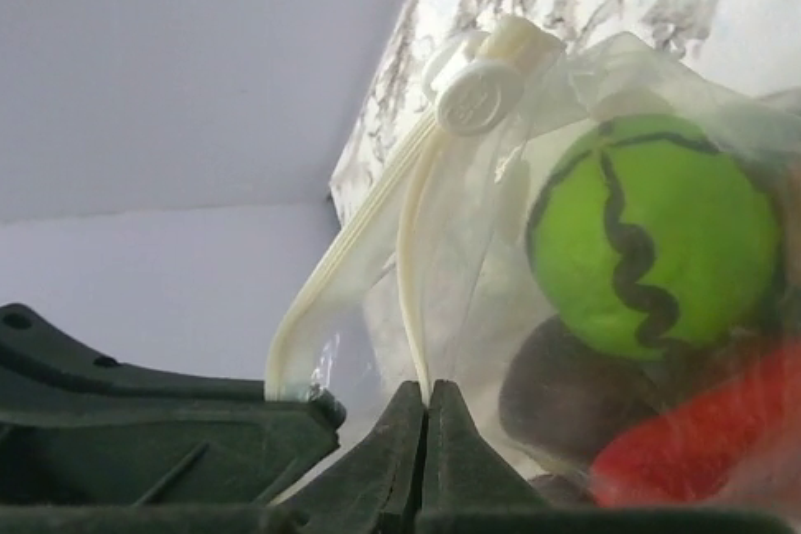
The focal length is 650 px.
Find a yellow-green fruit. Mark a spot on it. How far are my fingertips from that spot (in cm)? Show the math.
Where the fingertips would meet: at (432, 399), depth ≈ 14.9 cm
Yellow-green fruit: at (655, 239), depth ≈ 18.7 cm
Ahead = object depth − fingertip depth = 18.7 − 14.9 = 3.8 cm
Right of the fingertips ≈ 6.3 cm
Down from the fingertips ≈ -4.1 cm
Total distance = √(ahead² + right² + down²) = √(3.8² + 6.3² + (-4.1)²) = 8.4 cm
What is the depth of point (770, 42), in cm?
28.7
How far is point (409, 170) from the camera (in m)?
0.161
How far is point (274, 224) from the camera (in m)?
0.843
